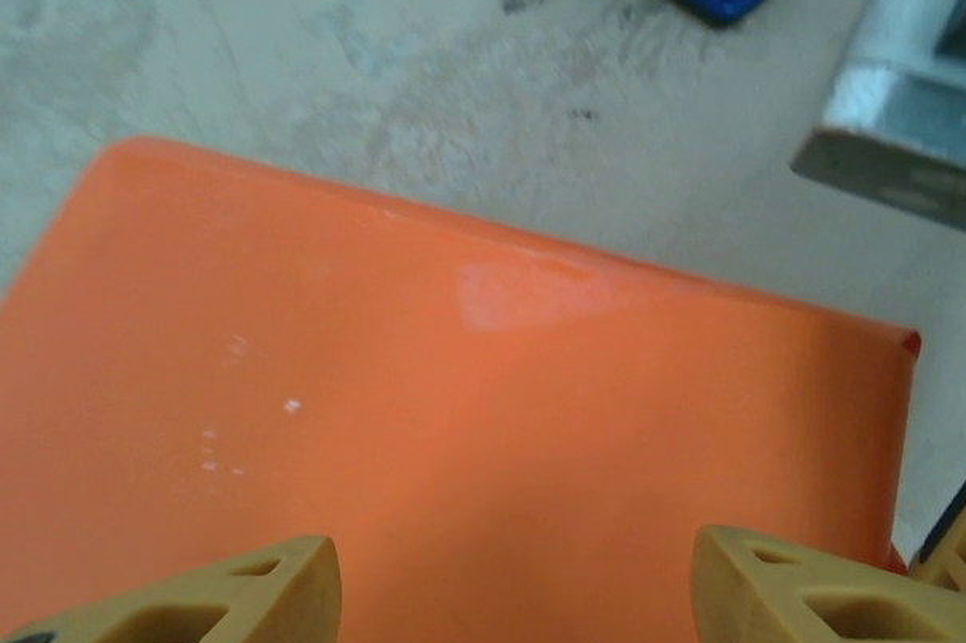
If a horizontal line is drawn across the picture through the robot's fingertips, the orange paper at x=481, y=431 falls above it.
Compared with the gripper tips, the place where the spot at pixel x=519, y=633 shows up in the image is lower.
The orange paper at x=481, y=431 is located 4.4 cm from the end effector's fingertips.
